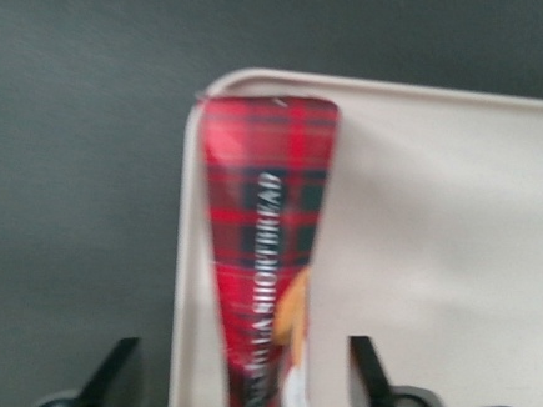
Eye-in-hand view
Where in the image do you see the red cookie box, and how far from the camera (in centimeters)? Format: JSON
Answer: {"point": [267, 266], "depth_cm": 13.9}
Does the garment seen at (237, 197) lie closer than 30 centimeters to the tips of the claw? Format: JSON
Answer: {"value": null}
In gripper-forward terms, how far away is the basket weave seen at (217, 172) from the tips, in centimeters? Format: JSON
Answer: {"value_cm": null}
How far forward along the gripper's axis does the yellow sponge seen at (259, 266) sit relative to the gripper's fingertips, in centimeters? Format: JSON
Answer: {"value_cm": null}
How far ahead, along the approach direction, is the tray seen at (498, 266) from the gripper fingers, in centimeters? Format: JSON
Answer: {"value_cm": 10.3}
